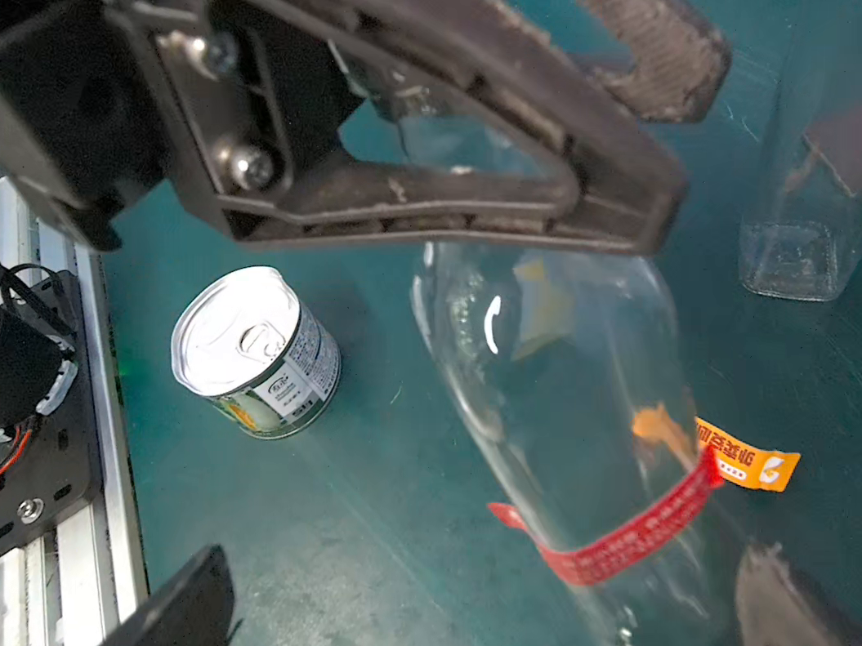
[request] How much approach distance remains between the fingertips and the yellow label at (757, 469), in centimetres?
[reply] 14.3
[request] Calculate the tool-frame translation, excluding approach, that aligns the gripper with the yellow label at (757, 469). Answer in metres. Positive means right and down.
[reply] [0.141, 0.116]
